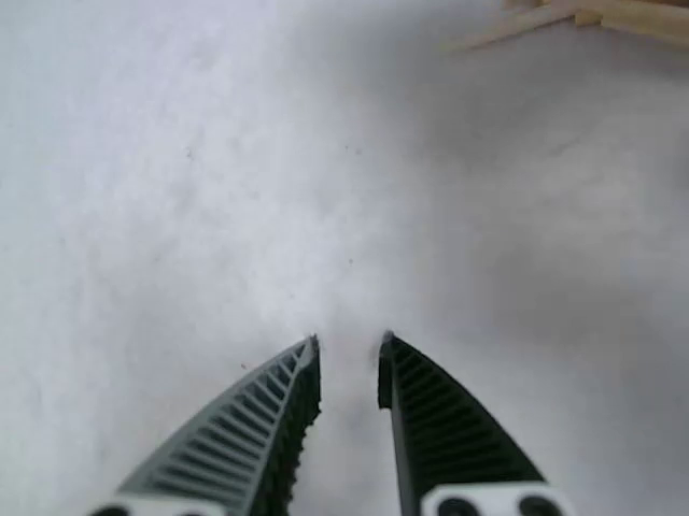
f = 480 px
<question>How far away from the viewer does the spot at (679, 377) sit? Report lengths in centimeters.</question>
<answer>11.9</answer>
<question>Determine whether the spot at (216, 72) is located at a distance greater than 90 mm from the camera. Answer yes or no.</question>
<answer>yes</answer>
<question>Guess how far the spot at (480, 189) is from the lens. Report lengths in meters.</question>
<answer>0.143</answer>
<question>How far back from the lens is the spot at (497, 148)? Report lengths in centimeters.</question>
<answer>14.4</answer>
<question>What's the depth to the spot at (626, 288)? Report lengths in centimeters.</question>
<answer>12.7</answer>
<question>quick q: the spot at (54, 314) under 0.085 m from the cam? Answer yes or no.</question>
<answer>no</answer>
